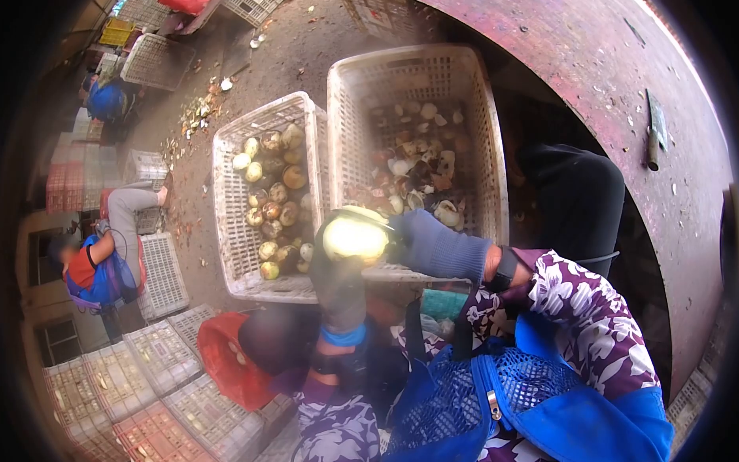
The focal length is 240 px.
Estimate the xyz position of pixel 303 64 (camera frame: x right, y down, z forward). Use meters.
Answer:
(-0.266, -0.682, 0.797)

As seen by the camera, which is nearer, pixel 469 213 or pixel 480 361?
pixel 480 361

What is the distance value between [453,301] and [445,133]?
19.75 inches

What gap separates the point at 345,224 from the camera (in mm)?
273

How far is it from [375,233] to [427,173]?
0.455 m

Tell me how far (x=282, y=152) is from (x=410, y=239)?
0.576m

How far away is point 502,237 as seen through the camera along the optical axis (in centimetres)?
41.5

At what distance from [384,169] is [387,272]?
346 millimetres

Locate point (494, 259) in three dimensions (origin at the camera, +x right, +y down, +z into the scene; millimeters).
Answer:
(145, 32, 254)

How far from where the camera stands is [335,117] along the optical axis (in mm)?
495

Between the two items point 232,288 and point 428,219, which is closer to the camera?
point 428,219

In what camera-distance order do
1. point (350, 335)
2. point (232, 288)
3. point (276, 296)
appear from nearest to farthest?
point (350, 335) → point (276, 296) → point (232, 288)

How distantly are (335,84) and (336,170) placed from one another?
8.62 inches

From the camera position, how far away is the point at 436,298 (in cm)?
45.3

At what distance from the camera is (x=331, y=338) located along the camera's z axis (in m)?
0.292

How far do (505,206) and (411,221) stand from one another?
246mm

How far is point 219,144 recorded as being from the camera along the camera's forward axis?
2.005 ft

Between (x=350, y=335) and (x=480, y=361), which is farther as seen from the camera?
(x=350, y=335)

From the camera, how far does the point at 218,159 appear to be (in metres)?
0.613

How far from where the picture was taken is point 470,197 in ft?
2.227

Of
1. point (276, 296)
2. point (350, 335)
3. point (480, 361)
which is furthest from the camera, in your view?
point (276, 296)

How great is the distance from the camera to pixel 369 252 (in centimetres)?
26.5

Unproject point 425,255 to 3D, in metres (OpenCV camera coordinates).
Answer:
(0.064, 0.028, 0.272)
